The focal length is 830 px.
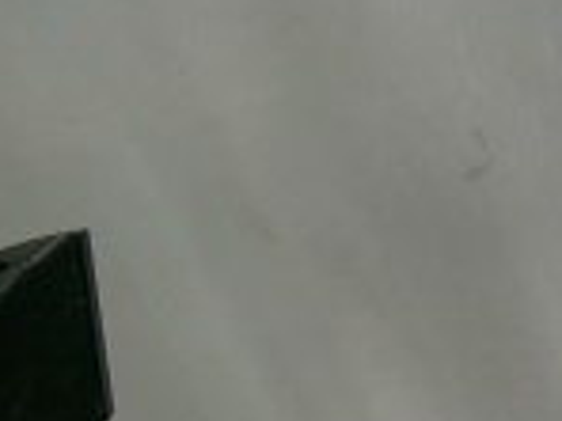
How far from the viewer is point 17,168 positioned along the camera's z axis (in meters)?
0.153

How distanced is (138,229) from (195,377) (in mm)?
29

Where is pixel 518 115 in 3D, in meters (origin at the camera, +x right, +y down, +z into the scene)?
(0.041, -0.016, 0.137)

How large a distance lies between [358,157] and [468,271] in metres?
0.028

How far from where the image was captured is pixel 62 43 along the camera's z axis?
147mm

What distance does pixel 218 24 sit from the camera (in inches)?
5.59

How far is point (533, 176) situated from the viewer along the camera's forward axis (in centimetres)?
13.8

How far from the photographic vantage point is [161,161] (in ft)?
0.487

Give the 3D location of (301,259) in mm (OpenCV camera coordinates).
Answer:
(4, 9, 148)

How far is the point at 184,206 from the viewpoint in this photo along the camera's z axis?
0.149m

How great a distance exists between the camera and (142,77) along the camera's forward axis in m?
0.146

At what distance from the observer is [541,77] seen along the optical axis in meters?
0.135

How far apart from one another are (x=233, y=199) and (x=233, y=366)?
31 mm

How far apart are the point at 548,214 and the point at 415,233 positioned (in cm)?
2.3

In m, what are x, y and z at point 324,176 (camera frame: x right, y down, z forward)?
(0.008, -0.006, 0.144)

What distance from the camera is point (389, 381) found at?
15.0 cm
